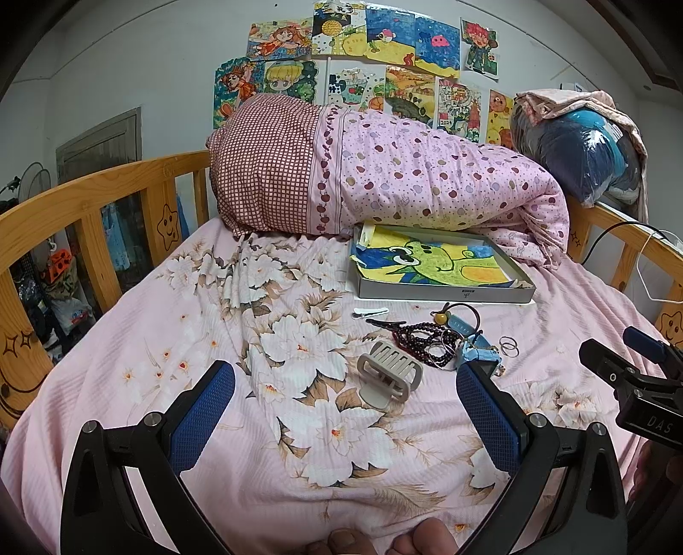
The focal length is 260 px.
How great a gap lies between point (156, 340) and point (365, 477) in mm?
281

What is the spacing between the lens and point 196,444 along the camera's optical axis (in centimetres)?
6.8

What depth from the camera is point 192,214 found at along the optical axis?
1174 millimetres

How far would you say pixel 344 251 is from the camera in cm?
54.0

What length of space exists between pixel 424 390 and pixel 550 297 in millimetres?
380

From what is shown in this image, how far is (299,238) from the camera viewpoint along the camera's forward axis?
58.9 centimetres

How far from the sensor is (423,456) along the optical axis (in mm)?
184

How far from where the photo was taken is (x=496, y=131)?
1048 millimetres

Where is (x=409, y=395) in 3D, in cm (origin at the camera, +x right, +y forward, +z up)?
(6.0, 21.8, -9.7)

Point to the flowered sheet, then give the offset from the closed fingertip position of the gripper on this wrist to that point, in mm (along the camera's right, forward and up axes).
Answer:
(179, 342), offset (-199, 141, -32)

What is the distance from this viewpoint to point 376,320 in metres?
0.352

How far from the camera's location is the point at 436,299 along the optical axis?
0.399 metres

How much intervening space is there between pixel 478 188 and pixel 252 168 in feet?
1.591

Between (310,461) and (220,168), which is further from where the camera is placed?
(220,168)

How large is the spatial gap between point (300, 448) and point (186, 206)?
134.2 cm

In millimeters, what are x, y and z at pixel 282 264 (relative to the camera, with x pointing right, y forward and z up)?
(-114, 486, 44)

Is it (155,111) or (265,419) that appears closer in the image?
(265,419)

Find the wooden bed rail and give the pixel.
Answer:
(86, 205)

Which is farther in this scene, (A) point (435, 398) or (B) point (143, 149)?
(B) point (143, 149)
